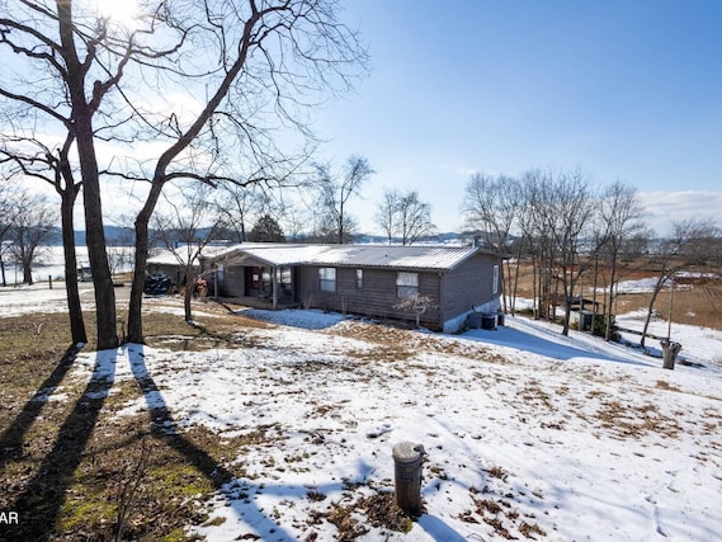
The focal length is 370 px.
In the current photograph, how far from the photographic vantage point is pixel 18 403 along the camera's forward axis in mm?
5325

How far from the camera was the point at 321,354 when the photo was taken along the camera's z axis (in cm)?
921

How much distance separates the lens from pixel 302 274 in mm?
20598

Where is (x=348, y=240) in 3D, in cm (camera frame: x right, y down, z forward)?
(-152, -370, 4560)

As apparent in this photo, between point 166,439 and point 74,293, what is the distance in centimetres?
571

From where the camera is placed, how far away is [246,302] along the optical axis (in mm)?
21098

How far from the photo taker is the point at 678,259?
2199 centimetres

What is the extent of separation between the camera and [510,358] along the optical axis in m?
12.1

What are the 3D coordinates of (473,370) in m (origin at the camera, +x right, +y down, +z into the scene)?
(2.69, 2.36, 8.76)

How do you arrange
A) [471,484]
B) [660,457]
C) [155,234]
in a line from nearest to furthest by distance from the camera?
[471,484], [660,457], [155,234]

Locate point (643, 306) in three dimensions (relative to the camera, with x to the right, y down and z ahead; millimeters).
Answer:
(26308, 3327, 33987)

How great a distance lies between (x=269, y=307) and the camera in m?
19.5

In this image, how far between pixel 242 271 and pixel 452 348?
14540mm

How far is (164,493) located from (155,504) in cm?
17

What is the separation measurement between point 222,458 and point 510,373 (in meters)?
6.89

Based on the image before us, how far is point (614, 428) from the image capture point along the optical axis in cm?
573

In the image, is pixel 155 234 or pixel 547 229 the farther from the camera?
pixel 547 229

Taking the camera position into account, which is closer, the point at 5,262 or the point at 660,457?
the point at 660,457

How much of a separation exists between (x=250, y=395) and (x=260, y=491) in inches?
103

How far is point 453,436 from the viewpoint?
482 centimetres

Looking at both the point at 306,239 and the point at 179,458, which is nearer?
the point at 179,458

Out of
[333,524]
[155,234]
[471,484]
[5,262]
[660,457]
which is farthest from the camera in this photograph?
[5,262]

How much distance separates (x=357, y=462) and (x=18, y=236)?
4904 cm
